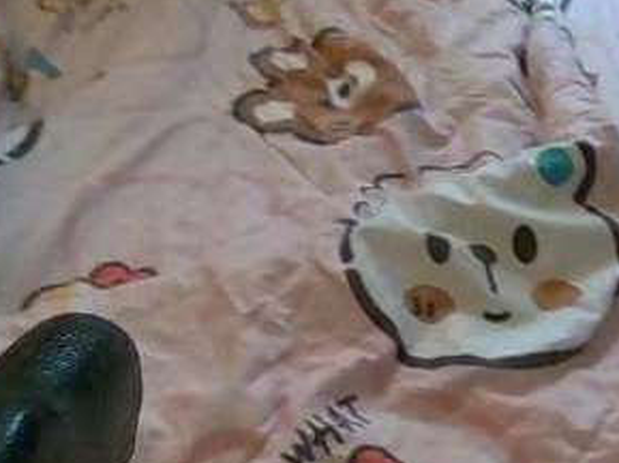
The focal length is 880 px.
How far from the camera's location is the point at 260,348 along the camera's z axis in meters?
0.507

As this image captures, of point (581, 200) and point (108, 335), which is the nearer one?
point (108, 335)

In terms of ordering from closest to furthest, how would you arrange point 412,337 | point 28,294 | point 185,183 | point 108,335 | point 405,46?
point 108,335 < point 412,337 < point 28,294 < point 185,183 < point 405,46

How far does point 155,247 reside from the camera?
643 mm

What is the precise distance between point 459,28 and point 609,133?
13.10 inches

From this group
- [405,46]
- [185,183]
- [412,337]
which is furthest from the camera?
[405,46]

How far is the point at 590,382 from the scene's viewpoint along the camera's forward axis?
19.90 inches

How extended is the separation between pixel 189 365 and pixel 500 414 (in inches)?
7.14

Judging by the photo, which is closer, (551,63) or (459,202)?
(459,202)

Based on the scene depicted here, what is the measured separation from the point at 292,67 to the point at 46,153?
0.925 ft

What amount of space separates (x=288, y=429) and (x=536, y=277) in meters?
0.205

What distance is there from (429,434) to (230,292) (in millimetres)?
151

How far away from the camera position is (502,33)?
2.906ft

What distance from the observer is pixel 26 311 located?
0.556 meters

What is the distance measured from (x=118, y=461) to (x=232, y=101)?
0.759 metres

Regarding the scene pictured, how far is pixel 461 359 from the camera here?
517mm

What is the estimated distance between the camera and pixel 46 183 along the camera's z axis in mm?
680

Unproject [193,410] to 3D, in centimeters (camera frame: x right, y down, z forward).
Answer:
(-6.3, 9.9, 47.3)

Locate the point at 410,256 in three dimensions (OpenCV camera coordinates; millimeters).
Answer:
(65, 17, 555)

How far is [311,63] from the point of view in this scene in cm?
89.0

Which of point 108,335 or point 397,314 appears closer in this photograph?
point 108,335

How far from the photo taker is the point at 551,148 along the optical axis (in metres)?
0.602

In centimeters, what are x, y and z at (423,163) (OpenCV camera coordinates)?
(9.5, -5.4, 72.4)
